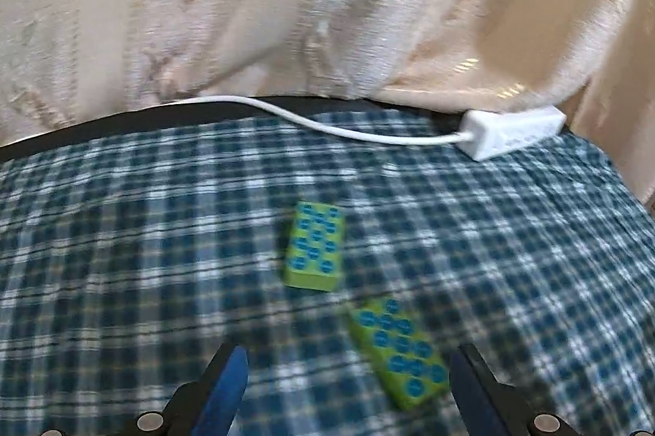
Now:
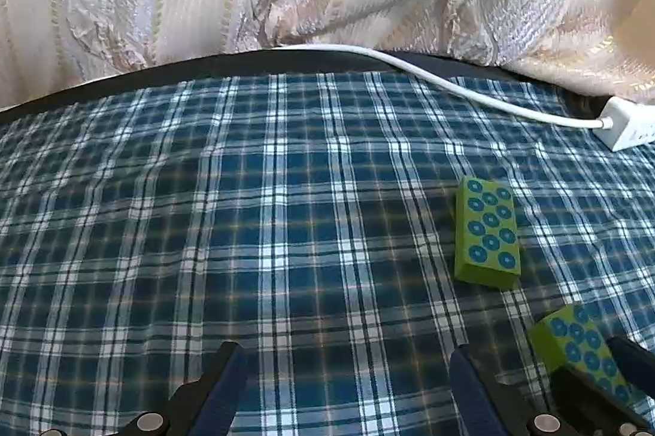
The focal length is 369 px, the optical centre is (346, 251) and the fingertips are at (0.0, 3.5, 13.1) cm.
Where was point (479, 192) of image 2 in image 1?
[310, 214]
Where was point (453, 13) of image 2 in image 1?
[312, 58]
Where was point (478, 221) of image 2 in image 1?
[305, 238]
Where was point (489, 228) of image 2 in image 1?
[314, 242]
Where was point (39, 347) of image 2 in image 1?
out of view
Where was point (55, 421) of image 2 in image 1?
[2, 408]
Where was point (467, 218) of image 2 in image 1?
[295, 236]
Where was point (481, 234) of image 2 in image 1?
[306, 247]
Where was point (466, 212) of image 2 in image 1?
[295, 231]
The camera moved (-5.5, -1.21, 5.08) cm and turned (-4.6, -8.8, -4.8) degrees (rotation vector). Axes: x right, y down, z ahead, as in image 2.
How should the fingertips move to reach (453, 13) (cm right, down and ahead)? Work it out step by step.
Same point in image 1: (312, 58)
Lens distortion: too large to triangulate
Depth ~ 24.3 cm
Right of the camera ~ 8.6 cm
Down from the camera ~ -19.1 cm
Offset = (right, down, depth) - fingertips = (8.6, -19.1, 24.3) - (0.0, 3.5, 13.1) = (8.6, -22.6, 11.2) cm
If I closed now, would that point be between the fingertips? no
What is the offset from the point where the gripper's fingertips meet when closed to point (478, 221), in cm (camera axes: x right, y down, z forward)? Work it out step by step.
Same point in image 1: (305, 238)
Lens distortion: small
Without the rotation = (305, 238) rotated by (4.6, 8.8, 4.8) degrees = (364, 207)
Shift in x = 364 - 478 = -114 px
Pixels from centre = 364 - 346 = 18 px
Depth = (focal length * move right - pixels from centre * move ahead) / shift = (369 * (-5.5) - 18 * 5.08) / (-114) = (-2029.5 - 91.44) / (-114) = -2120.94 / (-114) = 18.6 cm
Right of the camera ~ 7.0 cm
Down from the camera ~ -1.6 cm
Offset = (right, down, depth) - fingertips = (7.0, -1.6, 18.6) - (0.0, 3.5, 13.1) = (7.0, -5.1, 5.5) cm
If I closed now, would that point be between the fingertips? no
